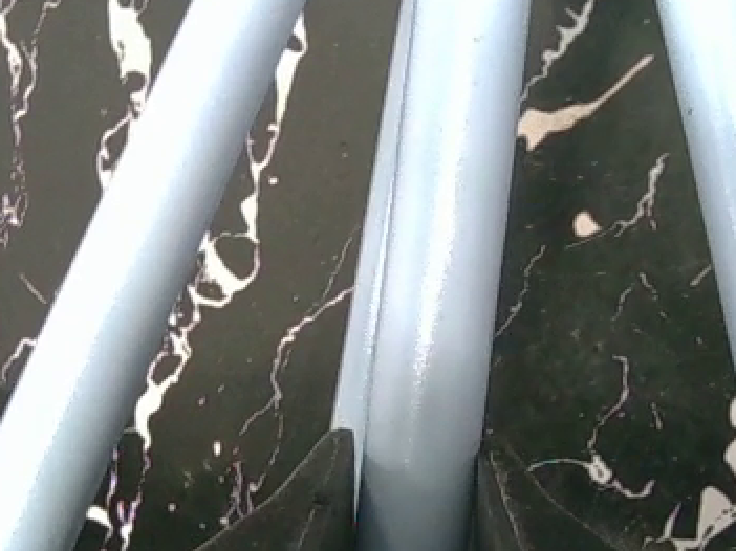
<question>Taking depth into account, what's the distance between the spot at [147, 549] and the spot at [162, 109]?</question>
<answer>~20 cm</answer>
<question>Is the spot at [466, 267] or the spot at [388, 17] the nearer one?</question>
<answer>I'd say the spot at [466, 267].</answer>
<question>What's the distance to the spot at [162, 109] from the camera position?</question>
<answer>I'd estimate 11 cm.</answer>
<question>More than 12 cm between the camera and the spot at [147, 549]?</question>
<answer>Yes</answer>
